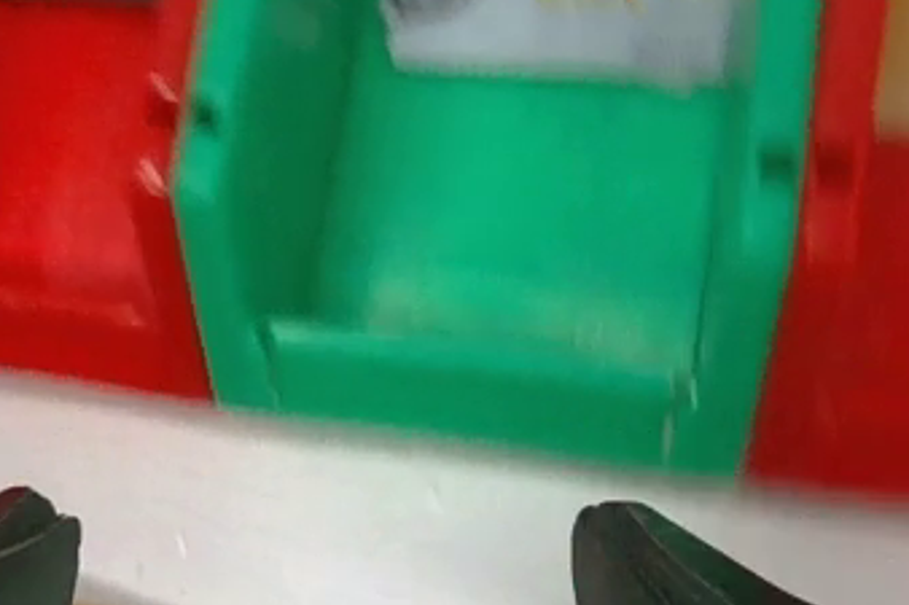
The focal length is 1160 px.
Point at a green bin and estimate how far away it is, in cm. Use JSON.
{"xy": [485, 248], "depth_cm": 30.0}
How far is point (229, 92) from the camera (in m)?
0.241
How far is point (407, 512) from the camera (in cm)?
29.8
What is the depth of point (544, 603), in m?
0.287
